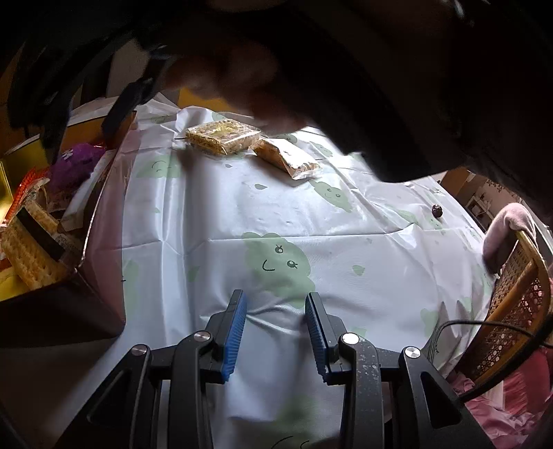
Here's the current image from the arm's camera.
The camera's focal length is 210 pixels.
Am I right that pixel 357,162 is closer to the camera than pixel 415,304, or not?
[A] No
[B] Yes
-> A
Kindly provide the distance between pixel 268,240 and pixel 415,304.
[A] 56 mm
[B] 90 mm
[C] 146 mm
-> C
Do you think pixel 203,295 or pixel 268,240 is closer to the camera?
[A] pixel 203,295
[B] pixel 268,240
-> A
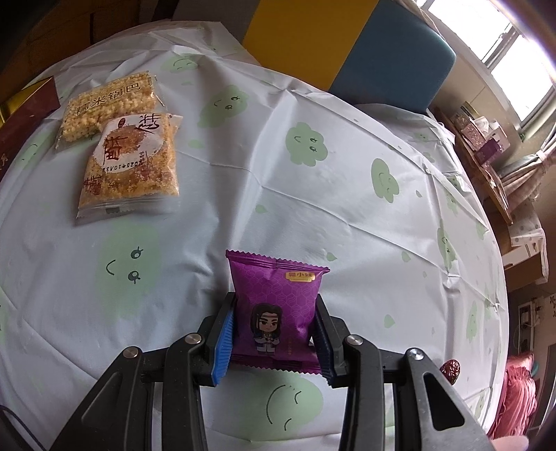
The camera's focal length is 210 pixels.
Am I right that pixel 230,383 is closer to the camera than pixel 323,210, or not?
[A] No
[B] Yes
-> B
Kindly provide the distance between pixel 323,210 and pixel 400,283.
[A] 94 mm
[B] 178 mm
-> A
Do you think pixel 213,297 or pixel 400,283 is closer to the camera?
[A] pixel 213,297
[B] pixel 400,283
-> A
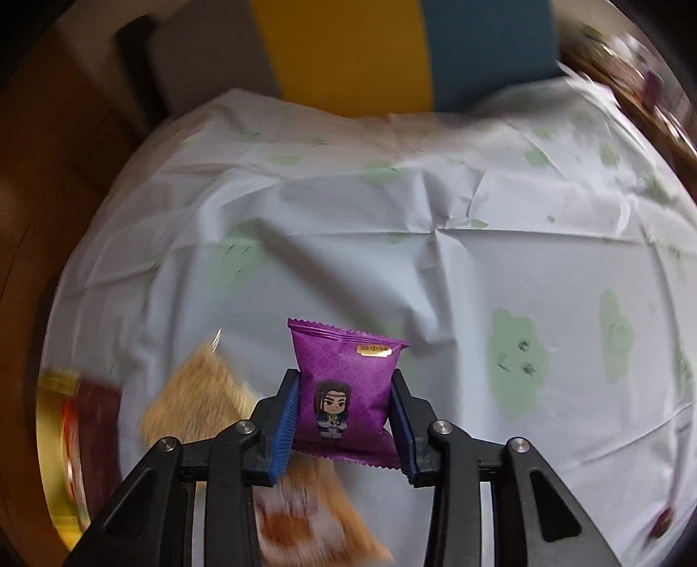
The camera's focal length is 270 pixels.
Am I right that pixel 241,139 is closer to the camera than pixel 420,240, or not?
[A] No
[B] Yes
-> A
Kindly provide the distance between pixel 288,394 and pixel 313,405.
-> 12 mm
Do you think pixel 528,233 or pixel 288,394 is closer to the camera?
[A] pixel 528,233
[B] pixel 288,394
-> B
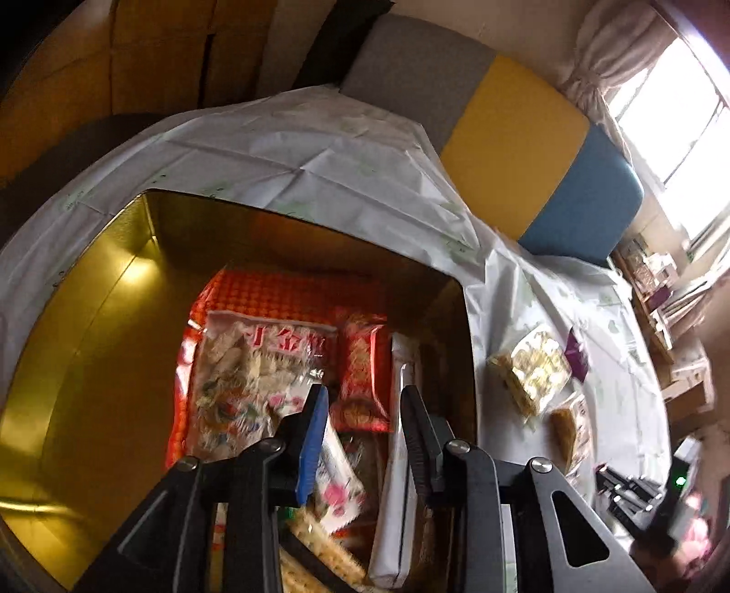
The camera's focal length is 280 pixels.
Am I right that pixel 289,460 is closer to the camera than pixel 377,125, or not?
[A] No
[B] Yes
-> B
Kindly provide the distance between pixel 377,125 and pixel 523,128.
[A] 481 mm
[B] 1832 mm
[C] 246 mm
[D] 939 mm
-> A
Do you think pixel 585,220 or pixel 388,323 is closer to the camera?
[A] pixel 585,220
[B] pixel 388,323
-> B
